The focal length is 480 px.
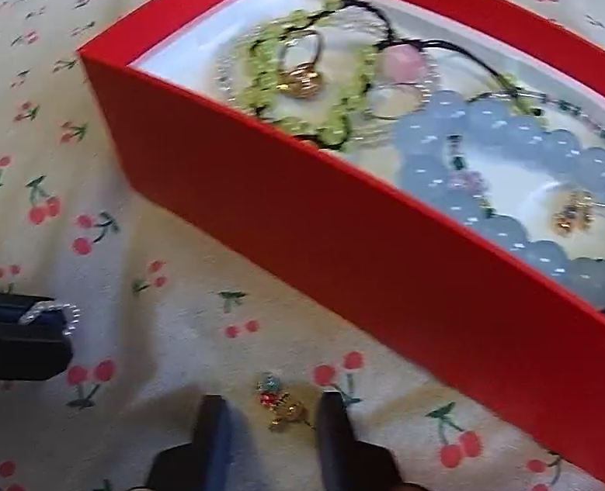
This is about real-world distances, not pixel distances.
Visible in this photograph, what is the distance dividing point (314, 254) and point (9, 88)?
0.174m

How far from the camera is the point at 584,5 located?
8.19 inches

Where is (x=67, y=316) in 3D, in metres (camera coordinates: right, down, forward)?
(-0.065, 0.019, 0.121)

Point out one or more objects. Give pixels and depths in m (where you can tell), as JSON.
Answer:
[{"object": "small gold earring", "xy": [281, 404], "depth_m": 0.114}, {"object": "green bracelet", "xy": [304, 76]}, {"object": "box", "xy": [389, 278], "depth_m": 0.099}]

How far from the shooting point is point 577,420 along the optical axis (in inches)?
3.53

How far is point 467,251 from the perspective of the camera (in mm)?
79

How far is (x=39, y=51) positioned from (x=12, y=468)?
0.632ft

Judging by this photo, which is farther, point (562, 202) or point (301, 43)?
point (301, 43)

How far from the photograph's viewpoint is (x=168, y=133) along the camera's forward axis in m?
0.111

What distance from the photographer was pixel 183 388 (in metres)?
0.117

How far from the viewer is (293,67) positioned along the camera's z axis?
0.419 ft

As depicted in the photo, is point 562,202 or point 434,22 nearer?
point 562,202

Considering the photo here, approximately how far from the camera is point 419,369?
11.7 cm

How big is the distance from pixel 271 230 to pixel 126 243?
2.09 inches

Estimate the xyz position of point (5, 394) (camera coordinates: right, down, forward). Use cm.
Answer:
(-8.6, 4.2, 11.5)

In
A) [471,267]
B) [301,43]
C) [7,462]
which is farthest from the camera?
[301,43]

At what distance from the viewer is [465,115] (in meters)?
0.115

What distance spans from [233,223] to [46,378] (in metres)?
0.067
